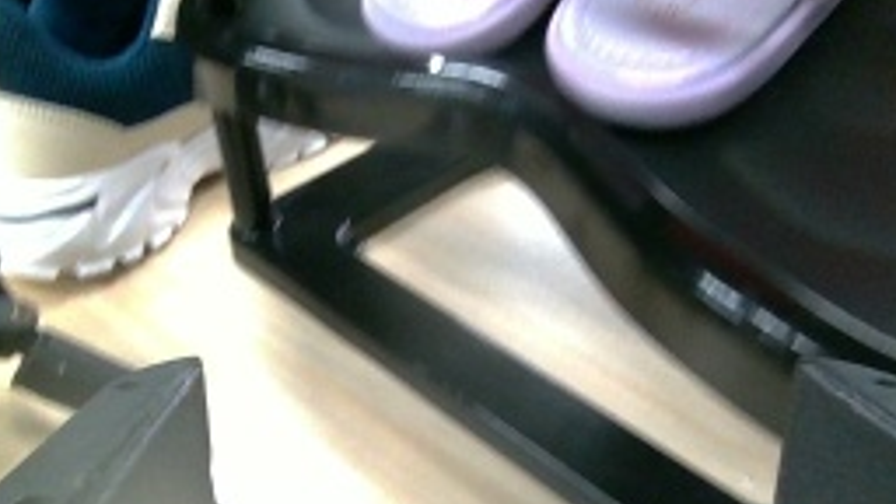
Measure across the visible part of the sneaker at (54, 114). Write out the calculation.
Real size ~ 11.1 cm
Edge pixels: (31, 4), (88, 274)
Size in the image = sqrt((88 - 31)**2 + (274 - 4)**2) = 276 px
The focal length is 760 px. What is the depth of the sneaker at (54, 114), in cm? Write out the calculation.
Distance from the camera = focal length * real size / size in the image = 760 * 11.1 / 276 = 30.6 cm
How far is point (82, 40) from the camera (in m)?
0.314
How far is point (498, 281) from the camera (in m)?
0.292
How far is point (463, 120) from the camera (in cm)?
18.5
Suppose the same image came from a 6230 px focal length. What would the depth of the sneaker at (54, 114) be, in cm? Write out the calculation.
Distance from the camera = focal length * real size / size in the image = 6230 * 11.1 / 276 = 250.6 cm
